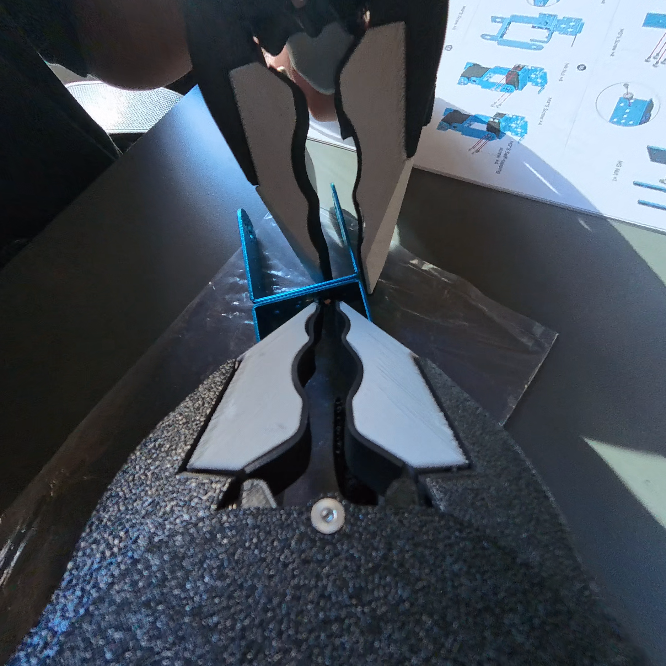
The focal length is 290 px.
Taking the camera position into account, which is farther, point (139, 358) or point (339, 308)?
point (139, 358)

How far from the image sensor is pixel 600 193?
16.2 centimetres

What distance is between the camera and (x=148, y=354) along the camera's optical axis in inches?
6.65

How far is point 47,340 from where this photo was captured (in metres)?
0.179

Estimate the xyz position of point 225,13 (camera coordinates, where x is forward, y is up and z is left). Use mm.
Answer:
(101, 113, 38)

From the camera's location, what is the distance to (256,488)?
0.059 meters

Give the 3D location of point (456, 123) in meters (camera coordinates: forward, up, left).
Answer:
(0.186, 0.136, -0.080)

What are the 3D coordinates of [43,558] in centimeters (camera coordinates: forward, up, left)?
(14.4, -11.4, 14.7)

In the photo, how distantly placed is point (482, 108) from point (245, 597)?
0.259 meters

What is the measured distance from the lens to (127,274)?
18.5 cm

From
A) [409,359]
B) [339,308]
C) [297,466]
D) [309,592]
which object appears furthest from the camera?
[339,308]

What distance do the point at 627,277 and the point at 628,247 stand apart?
0.68 inches

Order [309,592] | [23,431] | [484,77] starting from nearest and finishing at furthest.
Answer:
[309,592] < [23,431] < [484,77]

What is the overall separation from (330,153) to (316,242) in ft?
0.306

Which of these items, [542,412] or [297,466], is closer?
[297,466]

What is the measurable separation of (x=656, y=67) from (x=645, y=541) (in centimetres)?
26.4

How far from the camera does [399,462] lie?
6.4cm

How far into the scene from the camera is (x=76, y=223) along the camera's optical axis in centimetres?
20.1

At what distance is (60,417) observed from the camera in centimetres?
16.4

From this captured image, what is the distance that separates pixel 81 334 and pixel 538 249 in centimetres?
27.5

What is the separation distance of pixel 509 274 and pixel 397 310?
6.4 centimetres

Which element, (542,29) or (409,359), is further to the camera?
(542,29)

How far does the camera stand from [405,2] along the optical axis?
0.094m
